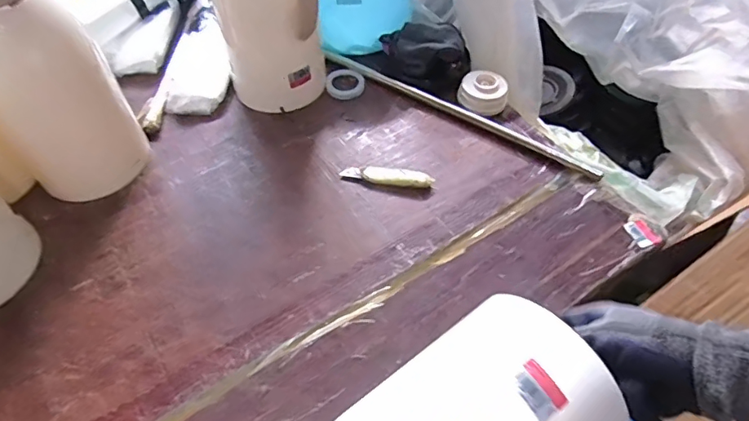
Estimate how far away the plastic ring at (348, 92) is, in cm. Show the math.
Edge pixels: (325, 84), (365, 84)
Physical size parallel to the image plane ≈ 5.8 cm
Size in pixels = 365 − 325 = 40 px
Focal length ≈ 500 px
Distance = focal length × physical size / size in pixels = 500 × 5.8 / 40 = 72.5 cm
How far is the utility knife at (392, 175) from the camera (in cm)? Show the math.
Edge pixels: (340, 172), (435, 181)
Physical size parallel to the image plane ≈ 11.8 cm
Size in pixels = √((435 − 340)² + (181 − 172)²) = 95 px
Distance = focal length × physical size / size in pixels = 500 × 11.8 / 95 = 62.1 cm
